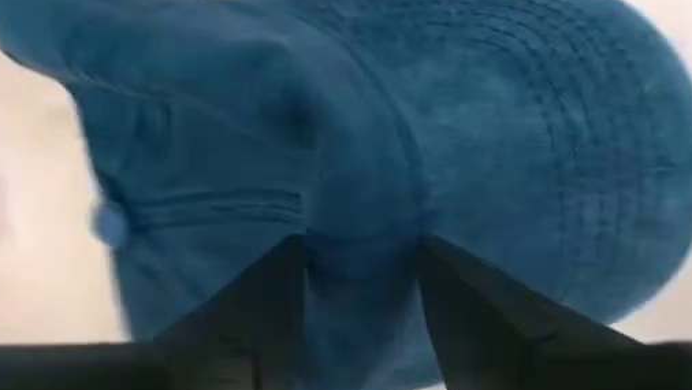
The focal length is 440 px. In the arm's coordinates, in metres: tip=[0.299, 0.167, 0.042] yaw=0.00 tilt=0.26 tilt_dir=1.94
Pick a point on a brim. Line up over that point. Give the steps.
Brim: at (575, 92)
Spot straight below the gripper: (368, 252)
Gap right in the picture ≈ 0.055 m
Gap up in the picture ≈ 0.041 m
Picture right, in the arm's axes = (cos(yaw), sin(yaw)) = (cos(0.00), sin(0.00)) = (1.000, 0.000)
Picture up, in the arm's axes = (-sin(yaw), cos(yaw)) = (0.000, 1.000)
Move = gap right * picture right + gap up * picture up = 0.055 * (1.000, 0.000) + 0.041 * (0.000, 1.000) = (0.055, 0.041) m
Target = tip + move = (0.299, 0.167) + (0.055, 0.041) = (0.354, 0.208) m
Length of the move = sqrt(0.055^2 + 0.041^2) = 0.069 m
Lined up already (within 0.02 m)? 0.069 >= 0.02, so no
